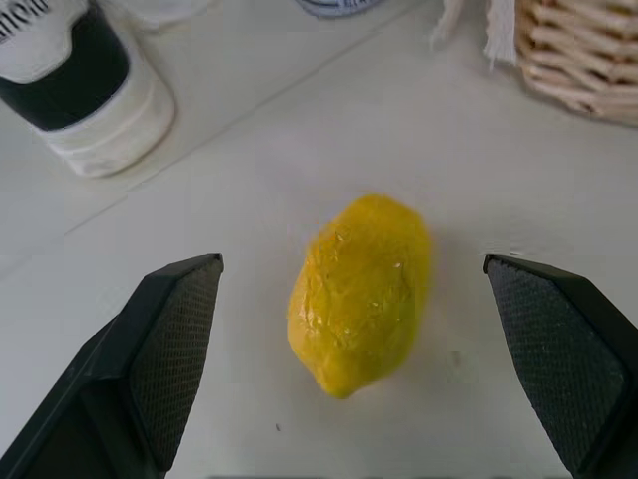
How wide does the lemon measure? In m, please. Format: JSON
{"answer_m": 0.045}
Give the true size of the lemon along its longest axis. In m, please. Format: JSON
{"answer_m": 0.073}
